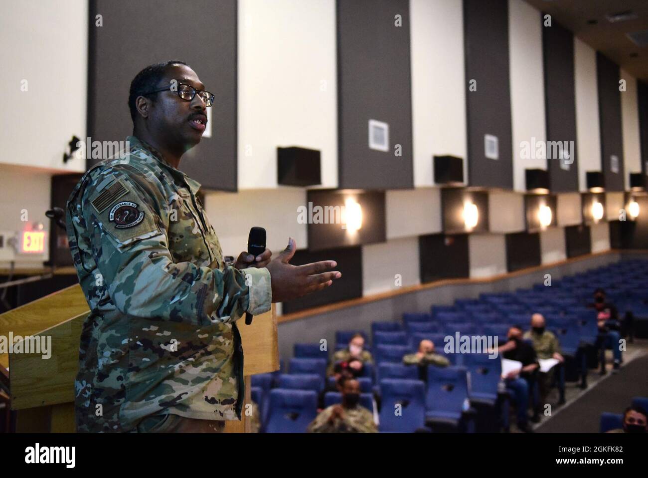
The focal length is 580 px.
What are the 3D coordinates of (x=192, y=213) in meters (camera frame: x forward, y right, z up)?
(1.31, -0.30, 0.06)

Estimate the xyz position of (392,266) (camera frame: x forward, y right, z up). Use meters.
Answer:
(10.51, 1.24, -0.50)

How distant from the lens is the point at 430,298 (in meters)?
11.3

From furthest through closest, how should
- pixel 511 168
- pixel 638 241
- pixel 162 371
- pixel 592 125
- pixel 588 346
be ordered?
pixel 638 241
pixel 592 125
pixel 511 168
pixel 588 346
pixel 162 371

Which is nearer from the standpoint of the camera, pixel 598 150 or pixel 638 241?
pixel 598 150

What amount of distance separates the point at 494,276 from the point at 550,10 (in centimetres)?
656

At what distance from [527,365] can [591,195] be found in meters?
13.7

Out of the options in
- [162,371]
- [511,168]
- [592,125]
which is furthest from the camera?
[592,125]

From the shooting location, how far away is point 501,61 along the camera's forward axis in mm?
12094

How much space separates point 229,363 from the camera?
4.35ft

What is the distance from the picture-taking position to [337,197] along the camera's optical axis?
8.45 meters

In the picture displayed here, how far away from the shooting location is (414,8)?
9695 millimetres

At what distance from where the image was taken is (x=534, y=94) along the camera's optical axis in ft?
44.6

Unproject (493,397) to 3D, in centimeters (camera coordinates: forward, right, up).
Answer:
(510, 150, -140)

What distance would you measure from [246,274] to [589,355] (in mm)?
7763

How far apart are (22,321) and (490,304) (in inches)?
375

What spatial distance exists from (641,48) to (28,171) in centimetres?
1749

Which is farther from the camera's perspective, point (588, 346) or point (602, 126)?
point (602, 126)

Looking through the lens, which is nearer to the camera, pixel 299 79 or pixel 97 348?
pixel 97 348

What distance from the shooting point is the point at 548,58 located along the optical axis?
14070mm

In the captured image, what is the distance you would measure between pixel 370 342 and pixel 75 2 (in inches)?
266

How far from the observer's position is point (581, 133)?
16.1 metres

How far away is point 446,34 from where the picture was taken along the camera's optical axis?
10562 mm
